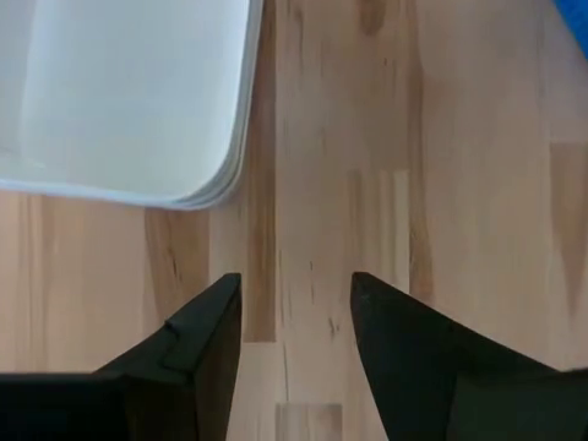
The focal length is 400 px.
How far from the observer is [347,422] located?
0.861ft

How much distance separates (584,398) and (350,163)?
0.239 metres

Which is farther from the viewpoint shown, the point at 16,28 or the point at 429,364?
the point at 16,28

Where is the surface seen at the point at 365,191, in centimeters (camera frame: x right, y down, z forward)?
(4.8, -1.9, 27.2)

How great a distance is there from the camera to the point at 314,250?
0.268 meters

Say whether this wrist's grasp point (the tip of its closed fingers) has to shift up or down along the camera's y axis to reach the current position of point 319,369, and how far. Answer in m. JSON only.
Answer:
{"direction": "down", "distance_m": 0.079}

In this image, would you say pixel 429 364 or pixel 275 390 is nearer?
pixel 429 364

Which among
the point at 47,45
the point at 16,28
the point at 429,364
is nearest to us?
the point at 429,364

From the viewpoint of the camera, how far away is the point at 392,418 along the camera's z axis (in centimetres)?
8.2

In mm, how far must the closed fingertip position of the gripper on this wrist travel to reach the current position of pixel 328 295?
161

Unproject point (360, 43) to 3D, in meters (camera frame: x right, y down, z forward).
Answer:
(0.045, -0.122, 0.278)

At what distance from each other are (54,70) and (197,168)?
0.397 feet

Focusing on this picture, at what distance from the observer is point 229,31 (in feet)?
0.895

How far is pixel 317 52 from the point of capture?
10.85 inches

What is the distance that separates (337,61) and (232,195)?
11.7 centimetres

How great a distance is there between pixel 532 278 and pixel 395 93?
0.506 feet

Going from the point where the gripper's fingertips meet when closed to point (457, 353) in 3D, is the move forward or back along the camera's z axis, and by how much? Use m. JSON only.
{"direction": "back", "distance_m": 0.045}

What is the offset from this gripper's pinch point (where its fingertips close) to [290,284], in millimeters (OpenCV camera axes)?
(-5, 23, 156)

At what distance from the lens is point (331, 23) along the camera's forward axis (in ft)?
0.910

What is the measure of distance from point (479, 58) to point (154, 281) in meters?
0.269

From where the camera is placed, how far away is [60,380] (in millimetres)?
33

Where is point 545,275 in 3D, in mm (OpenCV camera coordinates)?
(167, 36, 275)

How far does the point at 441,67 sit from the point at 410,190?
88 millimetres

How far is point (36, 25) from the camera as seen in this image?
0.798 ft

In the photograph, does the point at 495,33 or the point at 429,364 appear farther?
the point at 495,33

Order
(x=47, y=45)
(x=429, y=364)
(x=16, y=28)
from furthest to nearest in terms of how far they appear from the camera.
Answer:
(x=47, y=45)
(x=16, y=28)
(x=429, y=364)

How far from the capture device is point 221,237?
0.265 m
